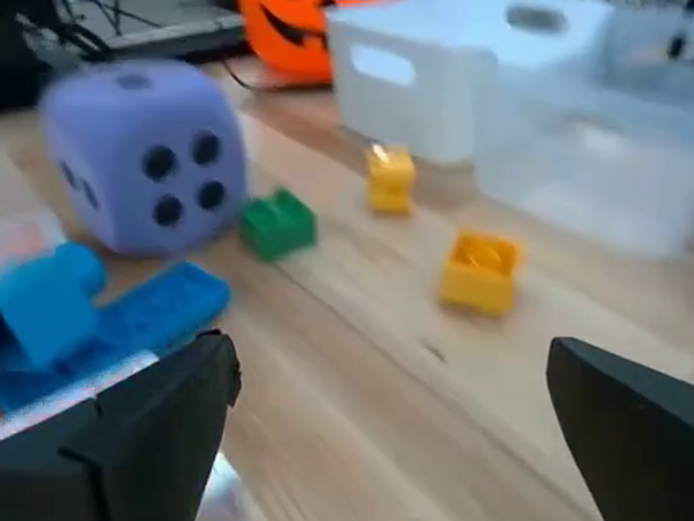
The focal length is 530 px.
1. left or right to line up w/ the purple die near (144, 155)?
left
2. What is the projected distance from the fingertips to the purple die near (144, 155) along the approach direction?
15.5 centimeters
